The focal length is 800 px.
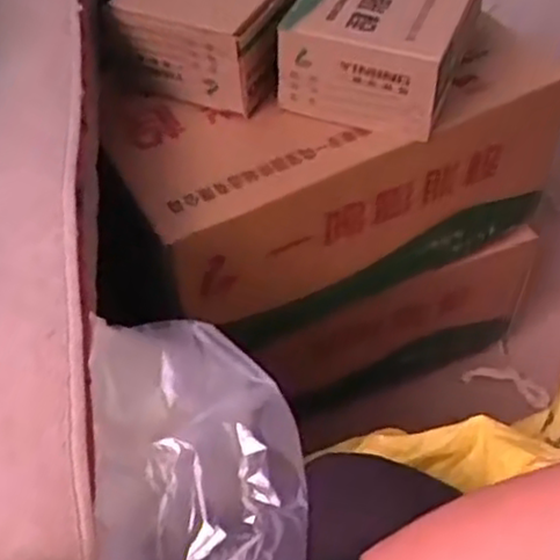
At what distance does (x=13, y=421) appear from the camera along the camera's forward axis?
0.389m

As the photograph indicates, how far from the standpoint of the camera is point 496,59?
71.2 centimetres

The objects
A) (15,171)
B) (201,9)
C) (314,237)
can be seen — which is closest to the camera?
(15,171)

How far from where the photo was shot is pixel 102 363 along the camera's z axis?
0.436m

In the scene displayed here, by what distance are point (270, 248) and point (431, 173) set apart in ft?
0.501

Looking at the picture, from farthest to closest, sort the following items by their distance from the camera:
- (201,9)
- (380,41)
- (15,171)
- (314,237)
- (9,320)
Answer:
(201,9)
(314,237)
(380,41)
(15,171)
(9,320)

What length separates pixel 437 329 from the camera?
859 millimetres

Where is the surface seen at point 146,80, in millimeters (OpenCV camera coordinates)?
(-112, -168, 669)

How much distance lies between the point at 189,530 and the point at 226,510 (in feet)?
0.071

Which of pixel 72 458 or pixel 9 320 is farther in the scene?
pixel 9 320

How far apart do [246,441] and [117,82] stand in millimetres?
349

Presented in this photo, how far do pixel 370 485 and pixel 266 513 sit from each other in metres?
0.056

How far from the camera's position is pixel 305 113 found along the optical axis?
0.650 m

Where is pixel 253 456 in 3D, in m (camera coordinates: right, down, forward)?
(-0.014, 0.092, 0.418)

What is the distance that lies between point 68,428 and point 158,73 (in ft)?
1.192

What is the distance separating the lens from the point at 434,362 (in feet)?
2.903

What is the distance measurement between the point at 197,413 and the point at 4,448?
108mm

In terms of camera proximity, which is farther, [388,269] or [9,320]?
[388,269]

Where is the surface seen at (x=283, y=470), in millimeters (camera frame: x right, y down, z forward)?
(2, 97, 412)

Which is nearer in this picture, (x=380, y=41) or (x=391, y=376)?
(x=380, y=41)

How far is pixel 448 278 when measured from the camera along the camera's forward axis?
0.796 metres

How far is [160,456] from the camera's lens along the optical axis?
0.423 metres

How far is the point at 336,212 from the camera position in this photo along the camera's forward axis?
0.647 m
